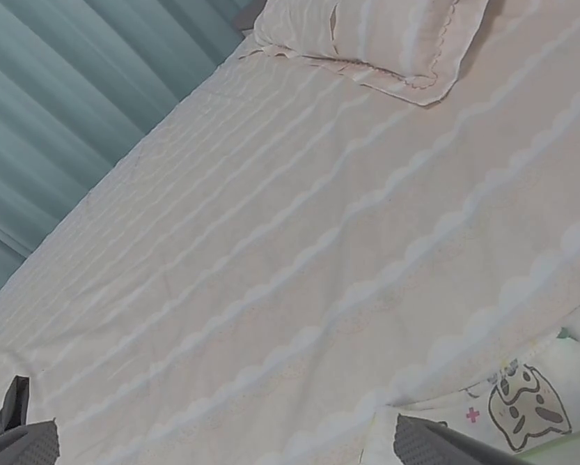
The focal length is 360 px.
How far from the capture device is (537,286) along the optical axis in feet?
0.68

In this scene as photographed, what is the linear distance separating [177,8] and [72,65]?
46.6 cm

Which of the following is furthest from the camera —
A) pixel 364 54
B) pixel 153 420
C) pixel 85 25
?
pixel 85 25

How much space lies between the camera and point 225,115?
2.370 ft

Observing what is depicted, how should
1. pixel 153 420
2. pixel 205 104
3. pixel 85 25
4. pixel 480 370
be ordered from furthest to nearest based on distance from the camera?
1. pixel 85 25
2. pixel 205 104
3. pixel 153 420
4. pixel 480 370

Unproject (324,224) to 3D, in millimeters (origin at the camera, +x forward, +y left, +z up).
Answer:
(350, -33, 8)

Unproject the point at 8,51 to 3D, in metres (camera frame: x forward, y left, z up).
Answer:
(1.028, 1.035, 0.718)

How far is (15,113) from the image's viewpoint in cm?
114.8

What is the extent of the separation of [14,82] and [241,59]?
0.95m

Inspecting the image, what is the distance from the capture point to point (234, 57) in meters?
1.02

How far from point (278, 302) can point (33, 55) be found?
1.43 meters

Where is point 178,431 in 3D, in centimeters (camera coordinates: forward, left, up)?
(28.4, 9.4, -17.8)

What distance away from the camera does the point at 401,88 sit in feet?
1.34

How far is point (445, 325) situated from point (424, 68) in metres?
0.30

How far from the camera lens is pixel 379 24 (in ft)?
1.35

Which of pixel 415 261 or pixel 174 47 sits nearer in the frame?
pixel 415 261

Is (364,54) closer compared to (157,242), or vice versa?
(364,54)

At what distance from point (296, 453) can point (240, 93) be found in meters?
0.70

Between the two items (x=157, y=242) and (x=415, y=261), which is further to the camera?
(x=157, y=242)

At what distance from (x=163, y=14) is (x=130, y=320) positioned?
1252 millimetres

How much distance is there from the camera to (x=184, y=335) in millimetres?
362

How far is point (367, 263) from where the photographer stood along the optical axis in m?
0.29

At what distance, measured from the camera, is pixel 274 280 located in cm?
34.1
